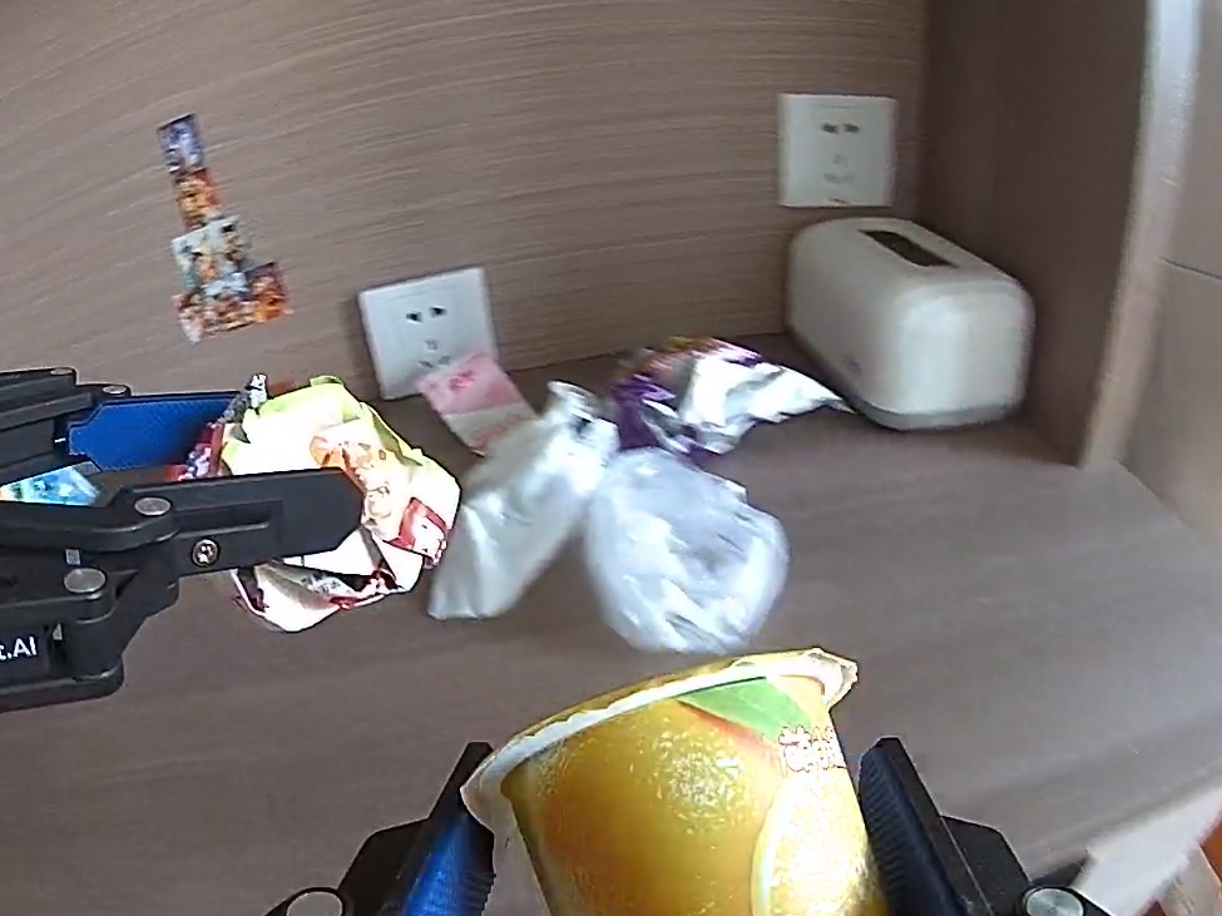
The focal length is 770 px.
Operator: To reach where the orange juice cup sits, must the white plastic bag at (x=683, y=562) move closer to the camera or farther from the camera?
A. closer
B. farther
Robot: A
Operator: Quick check: is the white plastic bag at (x=683, y=562) more than 20 cm wide?
A. No
B. Yes
Robot: A
Operator: Toward the orange juice cup in the image: is the white plastic bag at (x=683, y=562) moved up or down?
A. down
B. up
Robot: A
